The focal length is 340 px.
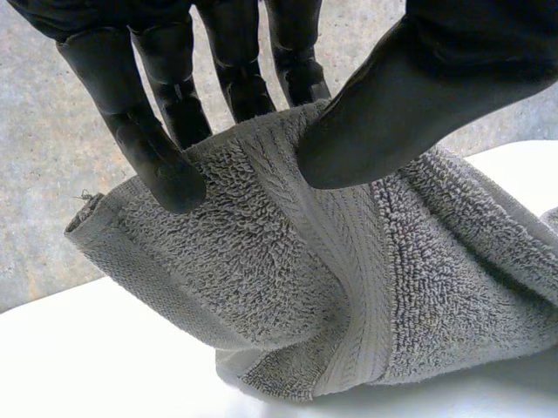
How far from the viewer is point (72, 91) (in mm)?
543

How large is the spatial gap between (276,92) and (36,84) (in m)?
0.40

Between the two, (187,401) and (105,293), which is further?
(105,293)

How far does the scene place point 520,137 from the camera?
0.89 metres

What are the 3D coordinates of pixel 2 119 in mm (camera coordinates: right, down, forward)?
(-426, -142, 520)

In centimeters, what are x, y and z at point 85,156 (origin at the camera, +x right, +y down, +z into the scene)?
(-32.6, -9.3, 56.8)

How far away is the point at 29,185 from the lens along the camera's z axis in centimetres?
55.1

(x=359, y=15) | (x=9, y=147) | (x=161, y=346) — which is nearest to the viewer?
(x=161, y=346)

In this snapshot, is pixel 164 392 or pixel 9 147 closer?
pixel 164 392

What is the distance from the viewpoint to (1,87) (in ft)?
1.68

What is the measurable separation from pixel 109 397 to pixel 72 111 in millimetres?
446

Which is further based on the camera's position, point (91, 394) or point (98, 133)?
point (98, 133)

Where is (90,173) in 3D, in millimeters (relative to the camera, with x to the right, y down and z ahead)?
(-321, -65, 576)

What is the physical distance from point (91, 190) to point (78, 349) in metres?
0.28

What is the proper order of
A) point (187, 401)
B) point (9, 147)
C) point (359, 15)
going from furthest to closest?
point (359, 15), point (9, 147), point (187, 401)

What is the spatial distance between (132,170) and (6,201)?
0.20m

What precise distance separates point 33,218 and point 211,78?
1.251 feet

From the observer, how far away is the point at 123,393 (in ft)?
1.04

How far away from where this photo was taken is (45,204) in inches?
22.22

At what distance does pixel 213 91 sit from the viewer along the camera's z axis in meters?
0.61

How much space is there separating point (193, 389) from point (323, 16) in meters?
0.66

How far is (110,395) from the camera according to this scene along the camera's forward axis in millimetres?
317

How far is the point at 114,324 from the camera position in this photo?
446mm
